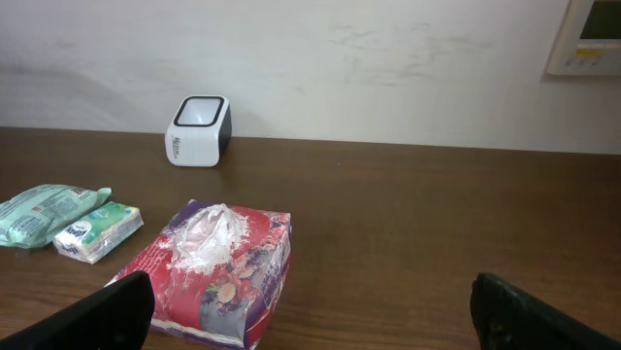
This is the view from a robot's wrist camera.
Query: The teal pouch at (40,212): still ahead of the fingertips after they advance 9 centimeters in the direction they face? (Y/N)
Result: Y
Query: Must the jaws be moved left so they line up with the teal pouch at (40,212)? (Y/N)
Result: Y
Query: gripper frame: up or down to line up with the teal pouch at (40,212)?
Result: down
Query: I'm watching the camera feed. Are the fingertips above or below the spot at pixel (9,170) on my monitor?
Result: below
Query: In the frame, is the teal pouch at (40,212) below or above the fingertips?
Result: above
